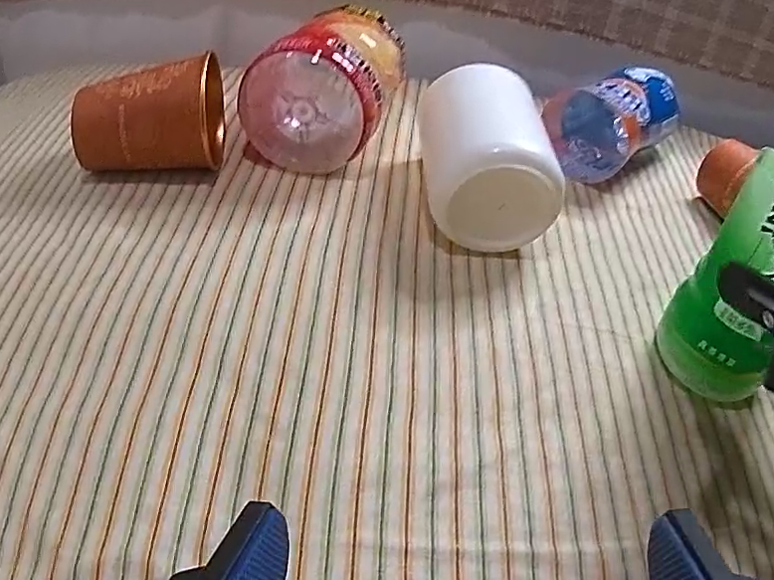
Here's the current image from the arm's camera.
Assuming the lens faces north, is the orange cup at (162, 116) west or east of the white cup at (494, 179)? west
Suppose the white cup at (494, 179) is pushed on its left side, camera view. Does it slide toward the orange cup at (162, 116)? no
